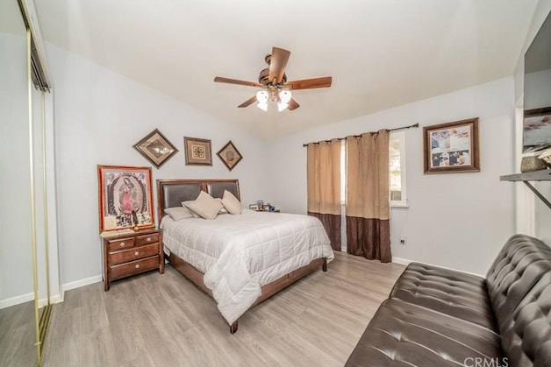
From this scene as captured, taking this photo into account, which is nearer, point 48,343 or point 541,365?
point 541,365

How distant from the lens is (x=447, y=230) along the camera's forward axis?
9.28 ft

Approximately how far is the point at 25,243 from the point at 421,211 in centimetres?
454

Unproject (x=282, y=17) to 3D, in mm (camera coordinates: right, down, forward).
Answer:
(65, -1621, 1975)

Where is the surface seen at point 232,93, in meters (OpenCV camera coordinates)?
(-0.73, -1.52, 3.41)

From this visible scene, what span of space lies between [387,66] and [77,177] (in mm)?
4244

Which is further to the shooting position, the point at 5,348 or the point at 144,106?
the point at 144,106

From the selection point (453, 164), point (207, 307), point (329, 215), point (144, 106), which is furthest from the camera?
point (329, 215)

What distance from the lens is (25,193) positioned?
1686 mm

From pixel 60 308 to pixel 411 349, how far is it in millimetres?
3267

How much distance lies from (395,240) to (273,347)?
8.49 ft

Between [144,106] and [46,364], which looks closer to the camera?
[46,364]

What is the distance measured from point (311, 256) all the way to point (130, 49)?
3544mm

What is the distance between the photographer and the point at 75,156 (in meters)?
2.71

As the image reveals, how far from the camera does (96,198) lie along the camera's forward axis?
2877mm

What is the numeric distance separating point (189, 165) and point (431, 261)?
4310 mm

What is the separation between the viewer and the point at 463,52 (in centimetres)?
216

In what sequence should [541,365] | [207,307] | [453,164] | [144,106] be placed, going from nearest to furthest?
[541,365] → [207,307] → [453,164] → [144,106]

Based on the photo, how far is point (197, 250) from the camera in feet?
7.65

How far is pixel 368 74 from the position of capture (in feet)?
8.63

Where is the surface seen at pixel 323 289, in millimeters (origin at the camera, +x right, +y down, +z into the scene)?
(594, 1316, 2518)

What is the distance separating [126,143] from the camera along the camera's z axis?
10.4 ft

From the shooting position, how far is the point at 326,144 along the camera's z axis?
4.00m
